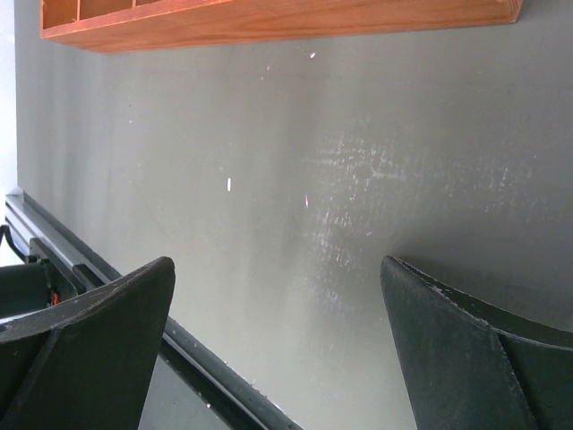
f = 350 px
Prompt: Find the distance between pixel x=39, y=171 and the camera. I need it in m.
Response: Approximately 0.502 m.

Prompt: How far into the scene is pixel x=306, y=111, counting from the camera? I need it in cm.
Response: 17.6 cm.

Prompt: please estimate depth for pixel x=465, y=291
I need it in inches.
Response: The camera is 5.2 in from pixel x=465, y=291.

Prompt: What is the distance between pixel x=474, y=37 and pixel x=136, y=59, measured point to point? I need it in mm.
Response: They're about 262 mm apart.

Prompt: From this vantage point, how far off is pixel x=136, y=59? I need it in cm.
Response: 29.0 cm or so.

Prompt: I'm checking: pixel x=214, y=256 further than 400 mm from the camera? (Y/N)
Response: N

